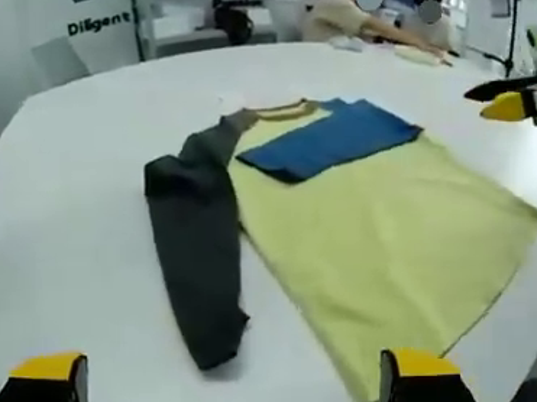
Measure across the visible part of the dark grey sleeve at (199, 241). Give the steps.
Real span ~ 7.3 cm
Endpoints: (155, 241), (239, 241)
Span in pixels = 239 - 155 = 84 px
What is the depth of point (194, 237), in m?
0.26
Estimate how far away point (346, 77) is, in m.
0.67
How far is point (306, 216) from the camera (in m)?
0.28
